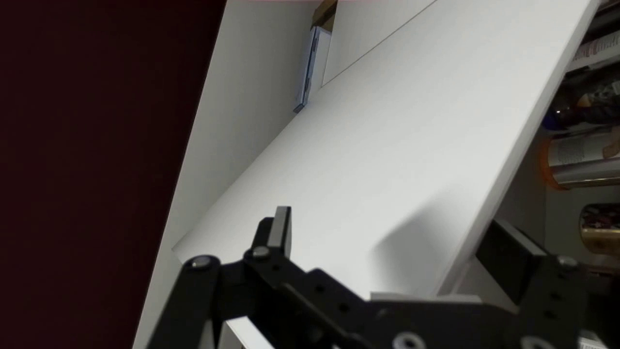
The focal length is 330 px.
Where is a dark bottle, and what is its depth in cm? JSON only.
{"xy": [597, 104], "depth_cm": 40.4}
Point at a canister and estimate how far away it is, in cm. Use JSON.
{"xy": [584, 160], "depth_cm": 40.3}
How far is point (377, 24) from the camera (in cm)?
75.1
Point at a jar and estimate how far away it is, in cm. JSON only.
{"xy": [601, 228], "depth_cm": 46.3}
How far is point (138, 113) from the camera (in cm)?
129.0
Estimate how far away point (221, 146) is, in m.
1.268
